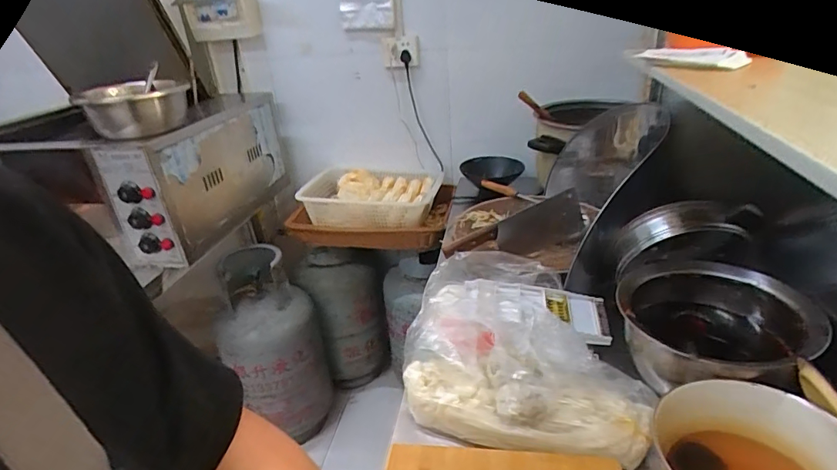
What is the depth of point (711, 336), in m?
0.667
